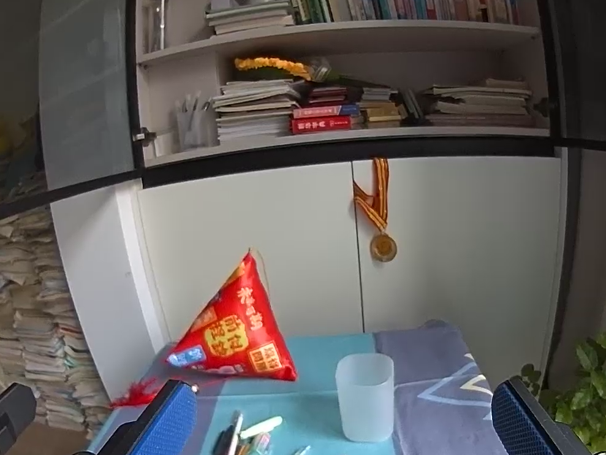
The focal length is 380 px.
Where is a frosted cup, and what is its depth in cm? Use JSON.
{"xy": [371, 405], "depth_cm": 41.8}
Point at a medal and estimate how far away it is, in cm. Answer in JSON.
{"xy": [374, 206], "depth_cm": 82.1}
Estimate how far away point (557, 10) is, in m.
0.643
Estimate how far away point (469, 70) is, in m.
1.005
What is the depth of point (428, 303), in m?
0.915
